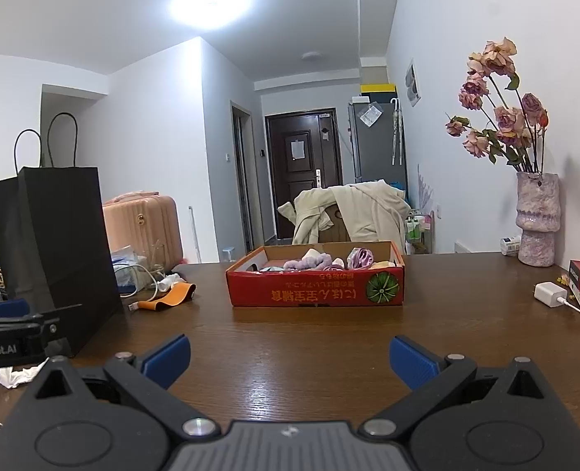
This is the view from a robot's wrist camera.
Query: The red cardboard box at 315,291 and point 481,292: distance? I need it in centimeters.
Result: 32.3
Query: Camera distance of the white charger? I need it in centimeters.
Result: 38.0
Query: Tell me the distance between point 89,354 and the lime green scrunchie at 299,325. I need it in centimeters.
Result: not in view
Query: Give the pixel coordinates of a tall black paper bag.
Result: 55,248
